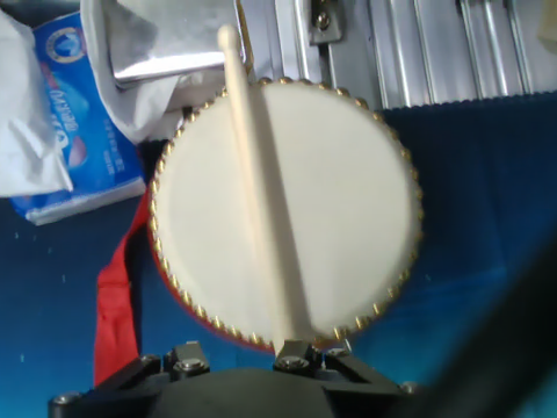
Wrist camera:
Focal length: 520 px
Q: Which has the larger depth value, the spot at (80, 33) or the spot at (371, 159)?
A: the spot at (80, 33)
Q: Determine the distance from the spot at (322, 254) to the spot at (207, 260).
A: 6.6 cm
Q: How far is the spot at (34, 269) from me, looking through this camera?
A: 40.5 cm
Q: What's the depth of the spot at (322, 254) in this frame?
A: 30.3 cm
Q: Find the distance between the spot at (465, 77) and the camera.
A: 44.2 cm
Q: From where this photo was taken, how far away is the spot at (207, 260)?
A: 30.1 cm
